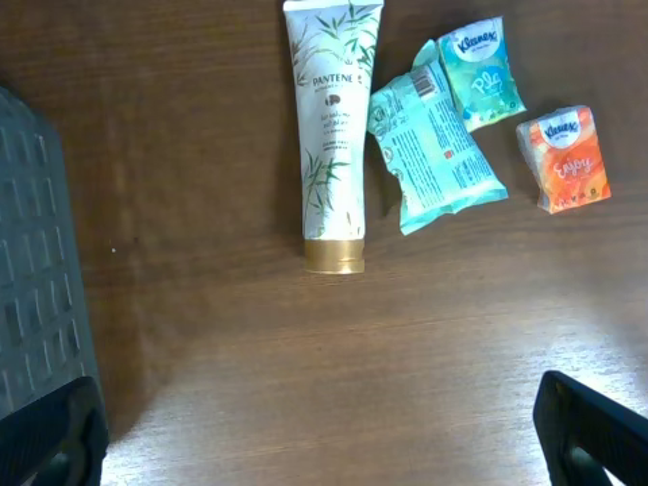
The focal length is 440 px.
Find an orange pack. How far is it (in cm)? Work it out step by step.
Position in the image: (570, 159)
Edges: (551, 113), (578, 206)
Apparent size = √((578 - 551)² + (206 - 113)²) = 97 px
True size ≈ 7.6 cm
Depth = focal length × true size / apparent size = 440 × 7.6 / 97 = 34.5 cm
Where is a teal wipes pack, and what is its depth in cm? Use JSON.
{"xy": [438, 142], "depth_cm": 32.5}
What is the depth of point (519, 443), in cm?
40.7
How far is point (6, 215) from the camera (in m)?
0.267
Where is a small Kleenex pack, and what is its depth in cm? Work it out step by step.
Position in the image: (482, 70)
Edges: (467, 26), (498, 120)
Apparent size = √((498 - 467)² + (120 - 26)²) = 99 px
True size ≈ 7.2 cm
Depth = focal length × true size / apparent size = 440 × 7.2 / 99 = 32.0 cm
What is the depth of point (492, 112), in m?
0.327
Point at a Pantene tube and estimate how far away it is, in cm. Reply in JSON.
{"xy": [332, 135], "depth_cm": 32.1}
